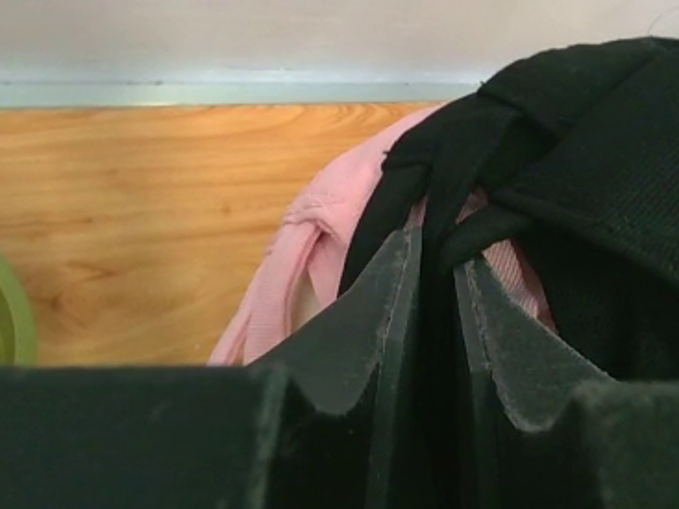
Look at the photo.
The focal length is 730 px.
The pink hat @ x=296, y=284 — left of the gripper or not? Yes.
